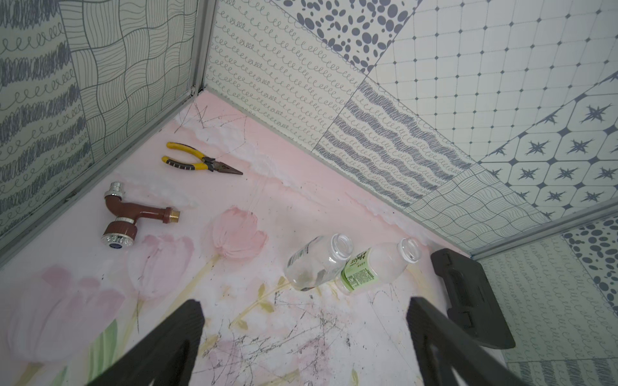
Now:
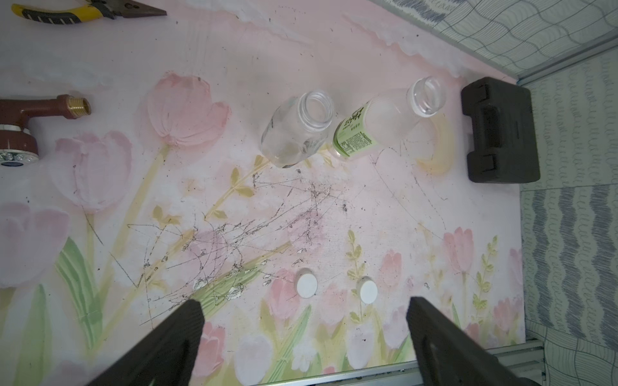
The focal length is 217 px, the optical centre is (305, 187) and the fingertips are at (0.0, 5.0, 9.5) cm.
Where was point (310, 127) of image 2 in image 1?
[338, 255]
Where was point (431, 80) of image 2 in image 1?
[411, 240]
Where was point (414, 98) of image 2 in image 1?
[402, 249]
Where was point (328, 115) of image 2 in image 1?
[349, 250]
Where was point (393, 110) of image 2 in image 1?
[387, 257]
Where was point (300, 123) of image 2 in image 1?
[330, 252]
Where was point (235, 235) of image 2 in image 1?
[251, 351]
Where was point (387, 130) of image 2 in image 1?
[384, 270]
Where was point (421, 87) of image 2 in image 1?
[406, 243]
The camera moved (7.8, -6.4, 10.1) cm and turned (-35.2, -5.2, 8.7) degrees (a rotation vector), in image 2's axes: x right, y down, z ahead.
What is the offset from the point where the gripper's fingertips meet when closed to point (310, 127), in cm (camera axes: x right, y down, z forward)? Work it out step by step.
In image 1: (338, 255)
Lens distortion: small
Without the rotation = (338, 255) rotated by (35.2, 5.2, -8.7) degrees = (359, 110)
Shift in x = 359 - 310 = 49 px
Pixels from centre = 359 - 305 = 54 px
Depth = (focal length · move right - pixels from centre · move ahead) / shift = (217 · 7.8 - 54 · 10.1) / 49 = (1692.6 - 545.4) / 49 = 1147.2 / 49 = 23.4 cm
Right of the camera ≈ 0.5 cm
Down from the camera ≈ -6.1 cm
Offset = (right, down, depth) - fingertips = (0.5, -6.1, 23.4) - (0.0, 5.0, 9.5) = (0.5, -11.1, 13.9) cm
Between the fingers? no
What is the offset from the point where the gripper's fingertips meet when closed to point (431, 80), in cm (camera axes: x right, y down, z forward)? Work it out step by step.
In image 1: (411, 240)
Lens distortion: small, but non-square pixels can throw off triangulation
Estimated depth ≈ 23.6 cm
Right of the camera ≈ 13.8 cm
Down from the camera ≈ -10.9 cm
Offset = (right, down, depth) - fingertips = (13.8, -10.9, 23.6) - (0.0, 5.0, 9.5) = (13.8, -15.9, 14.1) cm
Between the fingers? no
